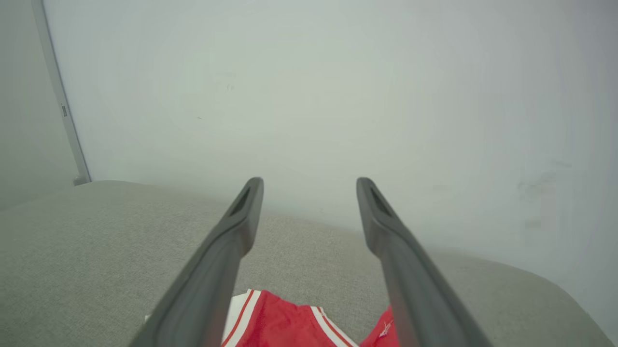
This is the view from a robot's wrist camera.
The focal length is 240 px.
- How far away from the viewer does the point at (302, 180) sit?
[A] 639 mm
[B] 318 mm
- [A] 639 mm
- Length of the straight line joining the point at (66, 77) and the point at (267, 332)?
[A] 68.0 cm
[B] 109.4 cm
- [B] 109.4 cm
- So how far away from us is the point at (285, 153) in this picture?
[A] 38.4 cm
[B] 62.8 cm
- [B] 62.8 cm
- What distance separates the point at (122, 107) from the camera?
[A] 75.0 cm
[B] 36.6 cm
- [A] 75.0 cm
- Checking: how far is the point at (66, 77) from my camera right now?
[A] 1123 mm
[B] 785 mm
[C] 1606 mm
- [B] 785 mm
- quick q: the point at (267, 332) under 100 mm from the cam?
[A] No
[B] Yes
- [A] No
